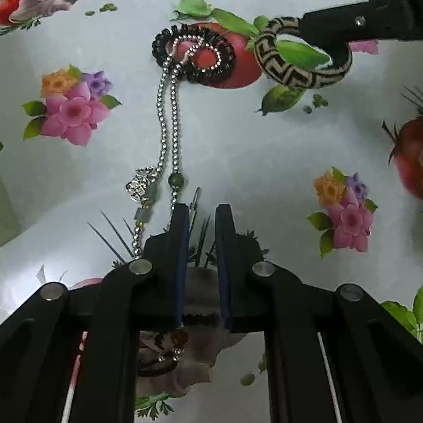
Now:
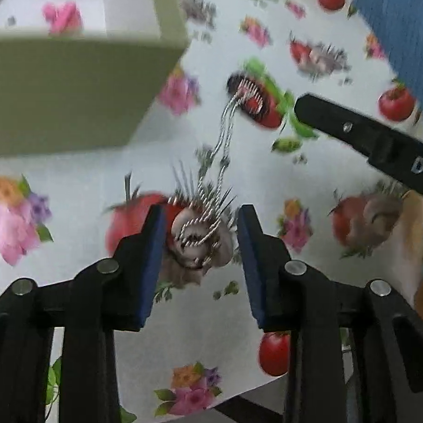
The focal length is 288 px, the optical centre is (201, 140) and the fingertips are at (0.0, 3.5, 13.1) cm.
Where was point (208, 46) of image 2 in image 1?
[113, 16]
